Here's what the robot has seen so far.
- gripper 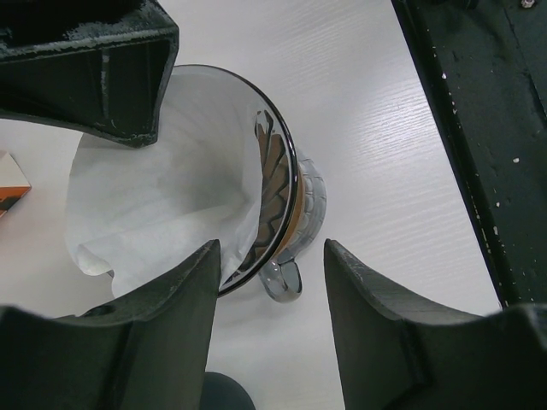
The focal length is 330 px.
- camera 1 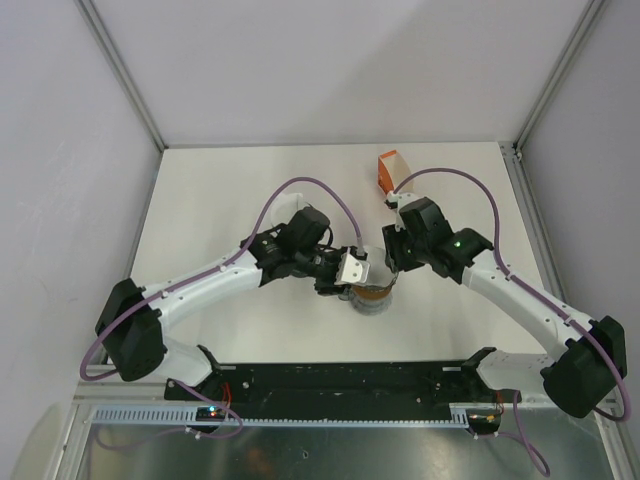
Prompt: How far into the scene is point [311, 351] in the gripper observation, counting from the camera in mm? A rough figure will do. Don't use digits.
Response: Two hundred ninety-one millimetres

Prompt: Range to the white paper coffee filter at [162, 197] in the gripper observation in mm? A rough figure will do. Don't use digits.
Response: One hundred eighty-one millimetres

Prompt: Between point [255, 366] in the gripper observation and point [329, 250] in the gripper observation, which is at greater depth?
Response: Point [255, 366] in the gripper observation

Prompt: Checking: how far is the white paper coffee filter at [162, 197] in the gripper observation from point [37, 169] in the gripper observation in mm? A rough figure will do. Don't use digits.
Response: Two hundred eighty-six millimetres

